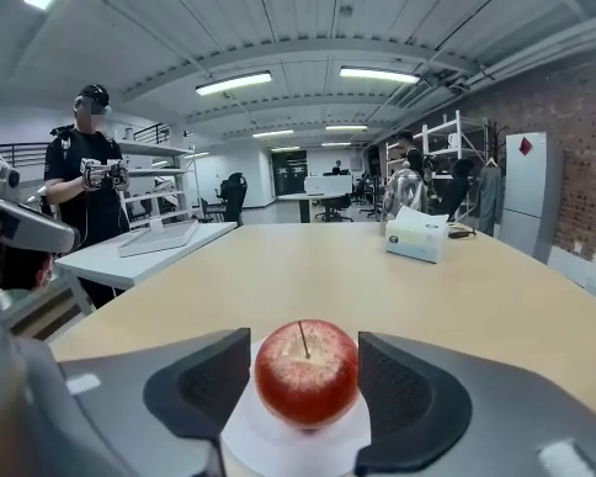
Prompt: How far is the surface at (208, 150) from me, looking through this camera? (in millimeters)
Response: About 4640 mm.

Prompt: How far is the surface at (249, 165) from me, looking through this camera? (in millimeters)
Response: About 4661 mm.

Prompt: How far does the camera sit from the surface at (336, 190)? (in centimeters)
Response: About 238.6 cm.

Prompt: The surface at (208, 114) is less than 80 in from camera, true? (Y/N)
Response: N.

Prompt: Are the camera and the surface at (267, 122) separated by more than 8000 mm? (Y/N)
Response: N.

